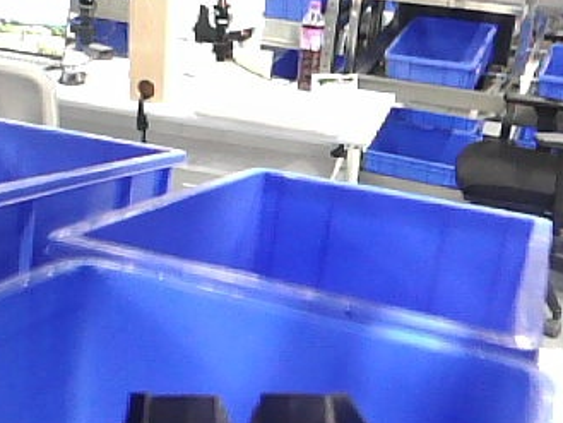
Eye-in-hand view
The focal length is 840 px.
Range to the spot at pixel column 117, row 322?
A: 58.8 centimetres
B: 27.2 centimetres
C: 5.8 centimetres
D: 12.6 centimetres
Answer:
A
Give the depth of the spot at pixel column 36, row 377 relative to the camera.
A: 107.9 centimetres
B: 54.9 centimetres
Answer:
B
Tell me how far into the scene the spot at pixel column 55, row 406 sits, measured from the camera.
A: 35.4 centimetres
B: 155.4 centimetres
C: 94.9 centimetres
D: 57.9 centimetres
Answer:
D
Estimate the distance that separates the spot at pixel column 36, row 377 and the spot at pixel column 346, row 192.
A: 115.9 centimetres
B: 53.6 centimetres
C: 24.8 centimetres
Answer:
B
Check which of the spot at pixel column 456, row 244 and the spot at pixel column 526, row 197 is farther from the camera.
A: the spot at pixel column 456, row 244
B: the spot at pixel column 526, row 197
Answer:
B
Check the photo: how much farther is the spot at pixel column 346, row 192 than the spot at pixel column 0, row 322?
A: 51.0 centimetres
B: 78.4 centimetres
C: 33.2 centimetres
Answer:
A
